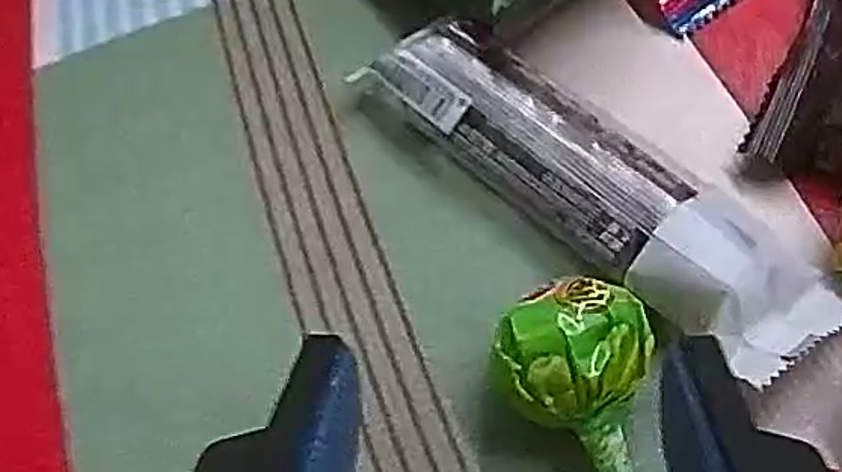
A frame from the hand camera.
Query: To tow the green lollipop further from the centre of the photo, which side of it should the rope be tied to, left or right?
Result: right
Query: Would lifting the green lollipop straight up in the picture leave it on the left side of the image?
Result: no
